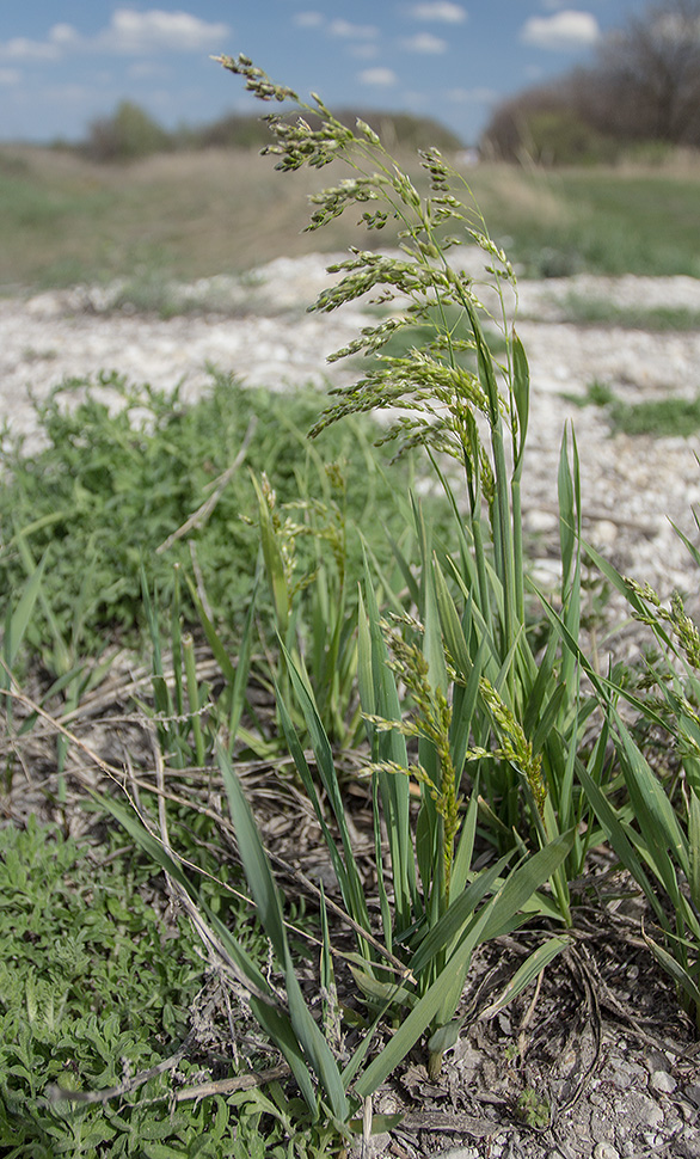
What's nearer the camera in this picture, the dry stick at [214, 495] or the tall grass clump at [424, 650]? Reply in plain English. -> Closer: the tall grass clump
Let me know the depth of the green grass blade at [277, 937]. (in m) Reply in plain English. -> Its depth is about 0.468 m.
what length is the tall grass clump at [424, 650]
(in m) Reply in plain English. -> Somewhere around 0.438 m.
